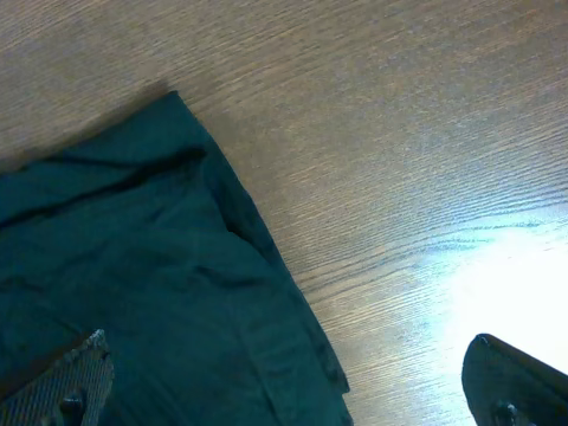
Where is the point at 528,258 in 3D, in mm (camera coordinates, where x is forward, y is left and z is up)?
(297, -191, -36)

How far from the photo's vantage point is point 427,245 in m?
0.301

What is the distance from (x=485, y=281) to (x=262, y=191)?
0.628 ft

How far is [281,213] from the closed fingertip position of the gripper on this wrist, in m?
0.213

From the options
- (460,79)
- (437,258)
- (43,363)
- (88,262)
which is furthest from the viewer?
(88,262)

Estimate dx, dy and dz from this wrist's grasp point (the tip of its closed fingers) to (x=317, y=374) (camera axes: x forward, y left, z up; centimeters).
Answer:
(23.3, -2.8, -10.4)

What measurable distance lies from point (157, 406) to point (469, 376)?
32.7cm

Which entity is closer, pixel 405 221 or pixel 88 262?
pixel 405 221

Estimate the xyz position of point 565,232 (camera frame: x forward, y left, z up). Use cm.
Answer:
(29.2, -21.7, -1.5)

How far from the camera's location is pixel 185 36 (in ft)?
0.939

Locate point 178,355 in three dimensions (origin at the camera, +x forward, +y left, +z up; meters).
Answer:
(0.334, 0.092, -0.124)

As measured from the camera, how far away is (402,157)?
11.45 inches

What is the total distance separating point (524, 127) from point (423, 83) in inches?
3.24

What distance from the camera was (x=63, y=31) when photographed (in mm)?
291

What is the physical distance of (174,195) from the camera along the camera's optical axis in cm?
30.7

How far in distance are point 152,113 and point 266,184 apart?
10.4 cm

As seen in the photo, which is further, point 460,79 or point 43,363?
point 460,79

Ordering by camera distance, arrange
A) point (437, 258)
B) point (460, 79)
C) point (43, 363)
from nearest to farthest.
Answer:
point (43, 363), point (460, 79), point (437, 258)

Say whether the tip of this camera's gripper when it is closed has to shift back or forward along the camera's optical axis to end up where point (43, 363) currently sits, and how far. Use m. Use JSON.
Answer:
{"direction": "back", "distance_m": 0.023}

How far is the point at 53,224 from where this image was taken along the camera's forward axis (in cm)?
31.9

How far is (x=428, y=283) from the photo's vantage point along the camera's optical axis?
1.007 feet

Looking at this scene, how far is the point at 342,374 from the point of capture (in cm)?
32.7

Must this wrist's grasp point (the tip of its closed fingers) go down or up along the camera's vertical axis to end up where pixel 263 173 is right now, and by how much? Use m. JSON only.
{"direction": "up", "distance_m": 0.065}

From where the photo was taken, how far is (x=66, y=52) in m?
0.294

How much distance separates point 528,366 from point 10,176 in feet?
1.211

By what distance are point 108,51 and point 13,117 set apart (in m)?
0.096

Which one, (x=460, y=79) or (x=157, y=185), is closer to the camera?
(x=460, y=79)
